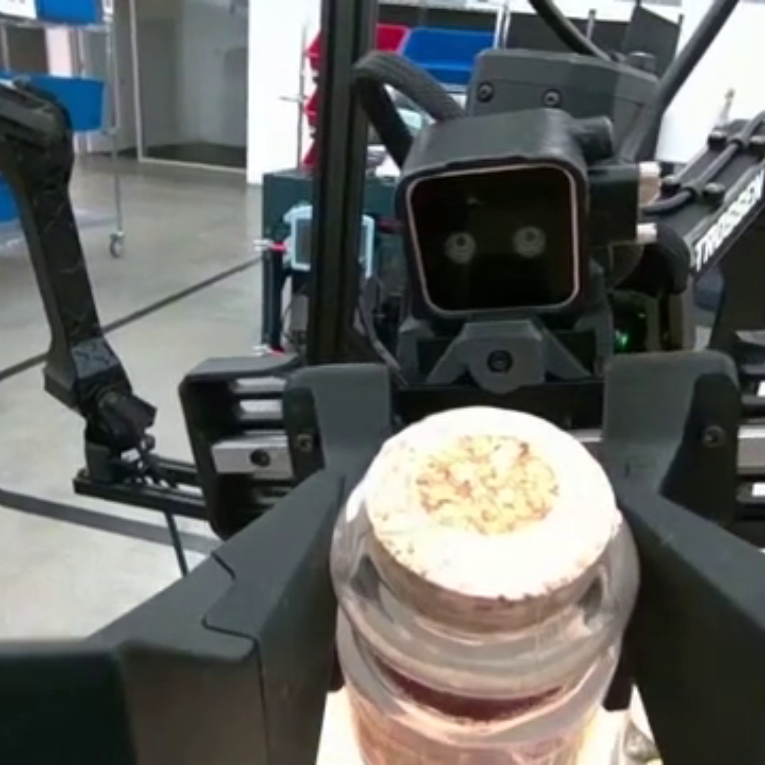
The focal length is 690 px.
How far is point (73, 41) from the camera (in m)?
4.374
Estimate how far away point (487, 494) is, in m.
0.082
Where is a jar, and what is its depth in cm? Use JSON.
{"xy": [483, 553], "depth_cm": 7.7}
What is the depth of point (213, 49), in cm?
557.1
